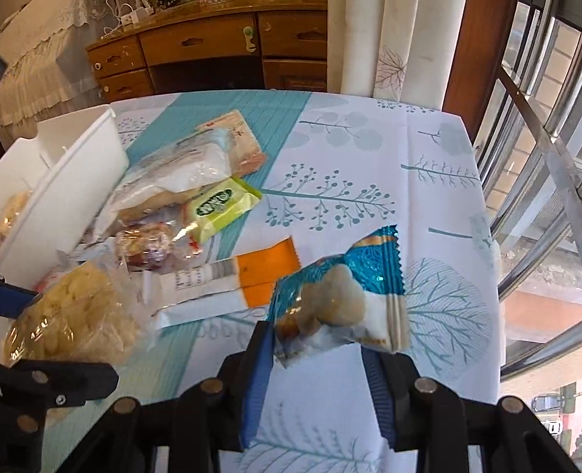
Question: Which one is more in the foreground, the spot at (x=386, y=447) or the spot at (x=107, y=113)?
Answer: the spot at (x=386, y=447)

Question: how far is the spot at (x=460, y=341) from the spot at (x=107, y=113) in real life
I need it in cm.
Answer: around 40.0 cm

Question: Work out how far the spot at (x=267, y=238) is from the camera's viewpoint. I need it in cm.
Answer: around 25.1 cm

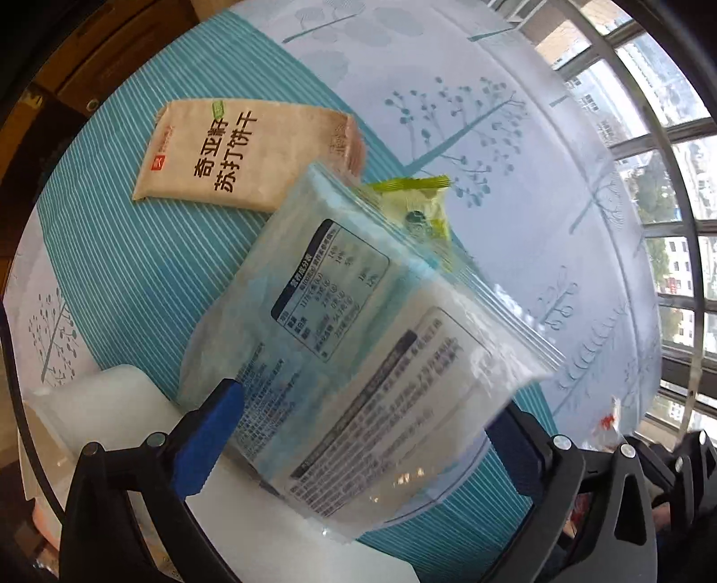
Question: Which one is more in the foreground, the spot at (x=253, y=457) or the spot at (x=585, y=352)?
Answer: the spot at (x=253, y=457)

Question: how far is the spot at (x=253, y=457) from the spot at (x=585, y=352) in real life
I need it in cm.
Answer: around 24.3 cm

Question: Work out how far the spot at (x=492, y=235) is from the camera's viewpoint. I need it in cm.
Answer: around 14.3 cm

